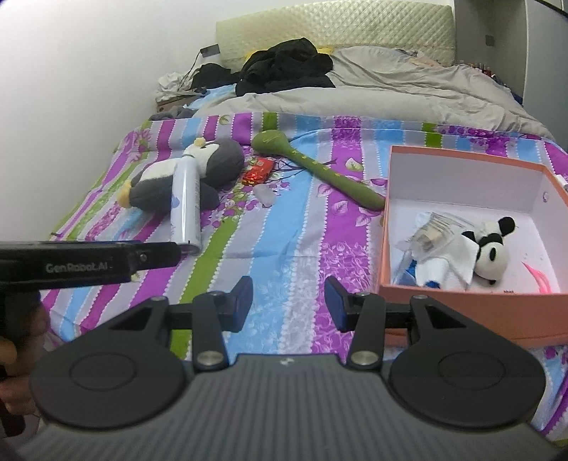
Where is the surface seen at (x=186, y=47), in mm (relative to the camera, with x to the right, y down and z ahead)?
(-874, -1499, 1788)

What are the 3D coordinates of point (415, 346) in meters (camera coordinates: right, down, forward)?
(0.036, 0.035, 0.062)

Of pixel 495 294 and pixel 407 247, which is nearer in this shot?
pixel 495 294

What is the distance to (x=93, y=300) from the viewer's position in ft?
1.301

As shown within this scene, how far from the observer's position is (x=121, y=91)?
1.337m

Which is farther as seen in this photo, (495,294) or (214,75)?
(214,75)

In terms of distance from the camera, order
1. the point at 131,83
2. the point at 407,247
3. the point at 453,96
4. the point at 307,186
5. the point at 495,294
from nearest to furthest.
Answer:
the point at 495,294
the point at 407,247
the point at 307,186
the point at 453,96
the point at 131,83

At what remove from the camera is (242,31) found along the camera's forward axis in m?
1.625

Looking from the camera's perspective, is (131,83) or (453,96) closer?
(453,96)

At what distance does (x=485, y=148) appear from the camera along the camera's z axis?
0.567m

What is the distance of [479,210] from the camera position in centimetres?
41.9

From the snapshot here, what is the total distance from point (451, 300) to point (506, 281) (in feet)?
0.700

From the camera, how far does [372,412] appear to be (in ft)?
0.137

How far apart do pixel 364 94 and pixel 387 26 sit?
50.84 inches

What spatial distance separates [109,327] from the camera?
0.223 ft

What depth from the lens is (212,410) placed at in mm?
43

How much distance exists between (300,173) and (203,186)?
22.6cm

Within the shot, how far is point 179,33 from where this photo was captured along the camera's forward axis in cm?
169.7

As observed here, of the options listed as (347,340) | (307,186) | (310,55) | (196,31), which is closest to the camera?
(347,340)

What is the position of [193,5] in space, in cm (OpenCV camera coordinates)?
(-77.8, -178.7, 152.8)

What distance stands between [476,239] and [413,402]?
1.318 ft

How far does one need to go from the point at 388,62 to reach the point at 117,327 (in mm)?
1254

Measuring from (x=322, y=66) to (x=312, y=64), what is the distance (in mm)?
44
